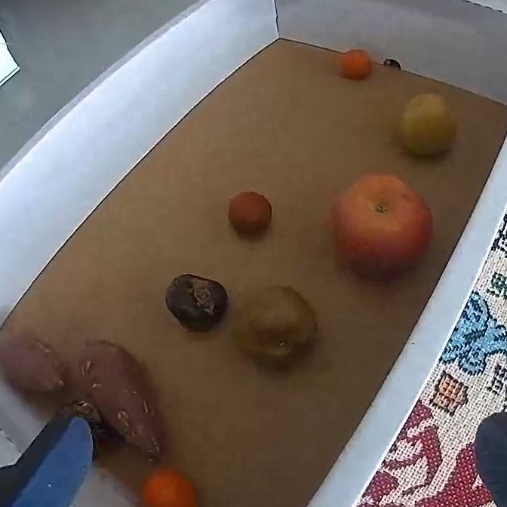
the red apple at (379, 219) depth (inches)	11
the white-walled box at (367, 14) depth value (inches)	16
